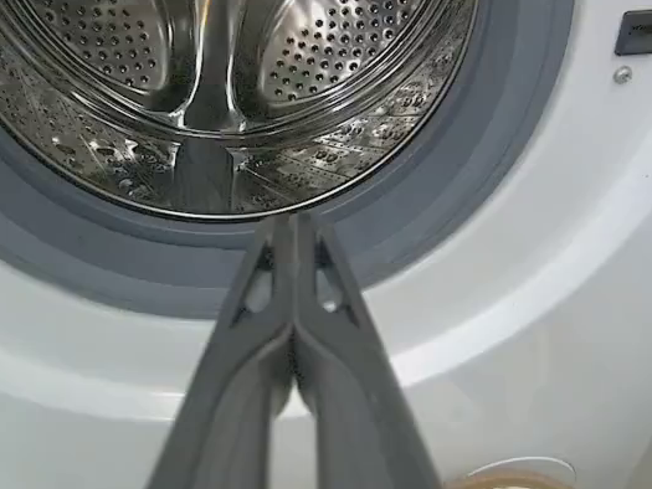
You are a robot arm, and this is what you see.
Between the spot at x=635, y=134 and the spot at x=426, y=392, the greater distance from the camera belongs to the spot at x=426, y=392.
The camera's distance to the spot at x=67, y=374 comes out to sixteen inches.
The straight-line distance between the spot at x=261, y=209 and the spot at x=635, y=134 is ten inches.
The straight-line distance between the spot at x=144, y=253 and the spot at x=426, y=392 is eight inches.
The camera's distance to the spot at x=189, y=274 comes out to fifteen inches.
